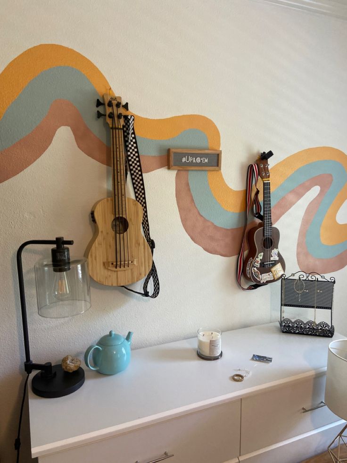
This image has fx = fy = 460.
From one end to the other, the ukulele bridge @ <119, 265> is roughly 0.10 meters.
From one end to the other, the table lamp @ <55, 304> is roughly 0.49 meters.
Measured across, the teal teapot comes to 0.16 meters.
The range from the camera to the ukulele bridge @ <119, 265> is 1.47 meters.
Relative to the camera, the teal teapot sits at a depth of 1.39 meters.
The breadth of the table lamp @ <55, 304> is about 0.20 meters.
